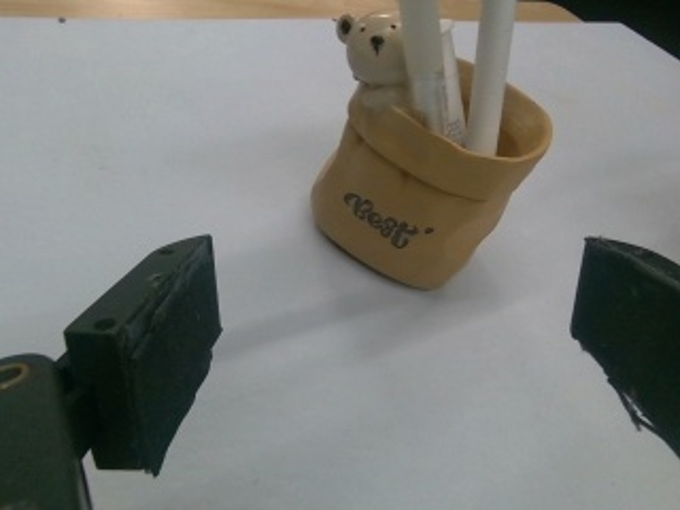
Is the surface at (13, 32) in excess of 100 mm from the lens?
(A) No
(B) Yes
(B) Yes
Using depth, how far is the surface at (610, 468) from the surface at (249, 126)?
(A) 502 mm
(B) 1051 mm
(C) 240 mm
(C) 240 mm
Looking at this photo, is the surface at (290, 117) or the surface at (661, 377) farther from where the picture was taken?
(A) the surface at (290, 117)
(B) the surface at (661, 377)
(A) the surface at (290, 117)
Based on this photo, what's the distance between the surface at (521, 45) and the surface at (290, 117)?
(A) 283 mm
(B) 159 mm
(A) 283 mm
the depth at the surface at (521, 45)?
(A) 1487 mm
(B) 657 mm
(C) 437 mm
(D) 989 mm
(C) 437 mm
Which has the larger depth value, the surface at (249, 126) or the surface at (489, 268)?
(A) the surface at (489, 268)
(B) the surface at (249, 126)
(B) the surface at (249, 126)
